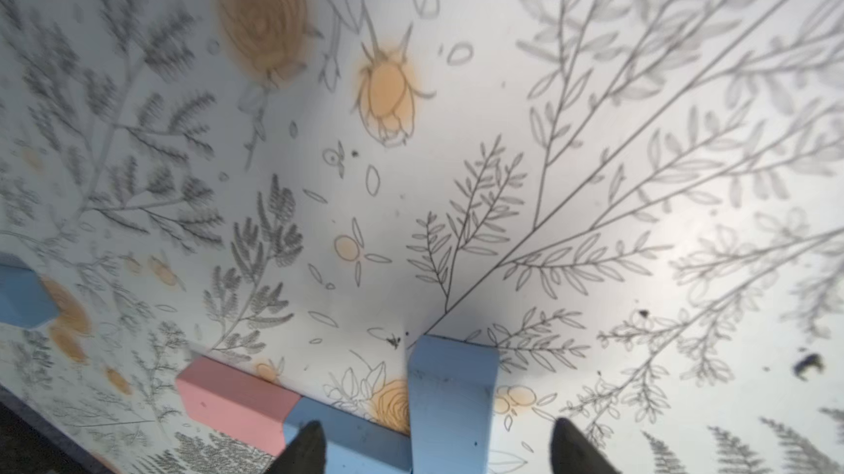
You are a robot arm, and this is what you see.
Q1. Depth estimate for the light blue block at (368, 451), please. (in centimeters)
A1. Approximately 14.0 cm.

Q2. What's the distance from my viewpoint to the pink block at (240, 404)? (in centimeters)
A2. Approximately 15.0 cm.

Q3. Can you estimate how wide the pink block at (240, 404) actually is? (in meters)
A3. Approximately 0.031 m.

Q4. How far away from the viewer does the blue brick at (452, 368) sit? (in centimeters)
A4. Approximately 10.4 cm.

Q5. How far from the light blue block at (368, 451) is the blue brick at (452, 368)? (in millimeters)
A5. Approximately 67 mm.

